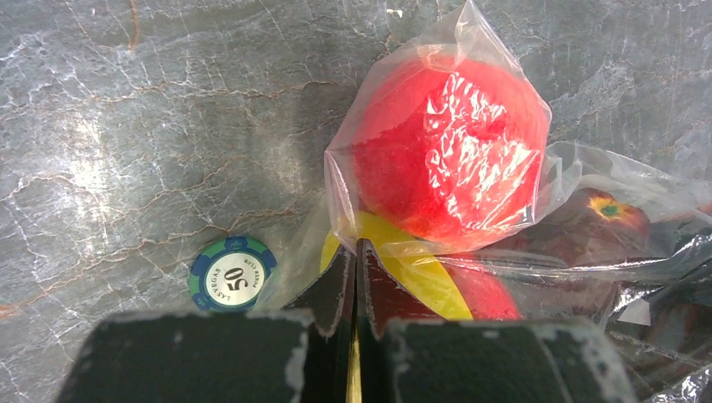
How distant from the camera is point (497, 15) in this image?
206 millimetres

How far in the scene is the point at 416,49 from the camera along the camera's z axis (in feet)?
0.462

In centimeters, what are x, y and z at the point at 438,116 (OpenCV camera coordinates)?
(2.8, -3.1, 13.1)

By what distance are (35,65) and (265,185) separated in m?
0.089

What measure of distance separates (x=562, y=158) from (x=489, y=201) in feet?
0.492

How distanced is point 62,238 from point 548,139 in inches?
10.75

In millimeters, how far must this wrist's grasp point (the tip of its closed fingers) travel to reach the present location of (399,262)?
21

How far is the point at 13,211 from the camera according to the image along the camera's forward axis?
12.8 cm

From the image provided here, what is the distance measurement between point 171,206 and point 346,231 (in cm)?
7.4

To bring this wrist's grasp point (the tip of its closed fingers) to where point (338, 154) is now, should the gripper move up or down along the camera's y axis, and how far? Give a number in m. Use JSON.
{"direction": "up", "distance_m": 0.038}

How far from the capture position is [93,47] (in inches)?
5.06

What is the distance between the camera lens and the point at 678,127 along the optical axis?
0.325 metres

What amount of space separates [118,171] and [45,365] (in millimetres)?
83

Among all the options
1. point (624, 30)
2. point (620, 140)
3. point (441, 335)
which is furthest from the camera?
point (620, 140)

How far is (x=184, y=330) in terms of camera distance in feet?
0.108

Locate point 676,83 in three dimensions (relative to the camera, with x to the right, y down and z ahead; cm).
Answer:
(26.8, -10.2, 30.7)

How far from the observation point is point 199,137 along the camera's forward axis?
5.92 inches

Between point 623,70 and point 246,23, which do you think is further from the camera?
point 623,70

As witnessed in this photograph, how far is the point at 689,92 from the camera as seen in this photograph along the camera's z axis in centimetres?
32.0

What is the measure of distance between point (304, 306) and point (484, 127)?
3.79 inches

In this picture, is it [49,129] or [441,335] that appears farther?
[49,129]

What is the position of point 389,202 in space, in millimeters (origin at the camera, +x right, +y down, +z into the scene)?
(11, 0, 144)

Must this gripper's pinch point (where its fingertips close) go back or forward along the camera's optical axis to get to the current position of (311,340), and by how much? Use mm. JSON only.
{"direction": "back", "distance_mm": 112}

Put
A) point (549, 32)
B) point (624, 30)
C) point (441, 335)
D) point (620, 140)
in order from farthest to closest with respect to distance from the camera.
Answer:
point (620, 140)
point (624, 30)
point (549, 32)
point (441, 335)

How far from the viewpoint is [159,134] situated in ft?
0.471

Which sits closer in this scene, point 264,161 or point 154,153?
point 154,153

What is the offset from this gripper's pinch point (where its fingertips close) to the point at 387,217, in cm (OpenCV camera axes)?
(1.2, -1.3, -0.2)
